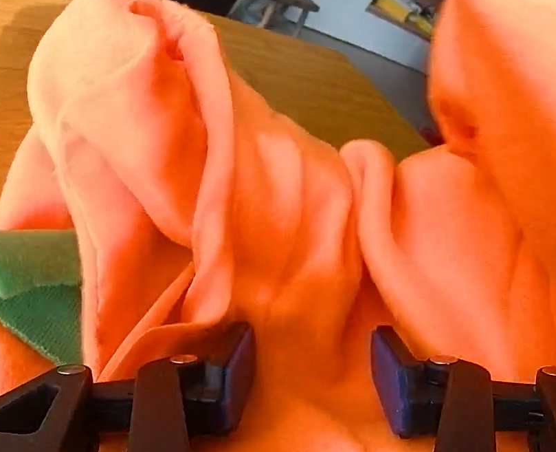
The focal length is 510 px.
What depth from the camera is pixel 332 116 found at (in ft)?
1.294

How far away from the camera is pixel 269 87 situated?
0.363m

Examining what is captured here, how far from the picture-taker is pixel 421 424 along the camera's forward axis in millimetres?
97

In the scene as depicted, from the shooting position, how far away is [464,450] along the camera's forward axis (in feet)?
0.224

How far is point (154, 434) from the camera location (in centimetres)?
7.6

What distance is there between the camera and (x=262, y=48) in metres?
0.413

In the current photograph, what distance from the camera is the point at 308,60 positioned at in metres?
0.458

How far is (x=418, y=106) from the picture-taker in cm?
266.1

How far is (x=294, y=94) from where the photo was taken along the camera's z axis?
14.95 inches
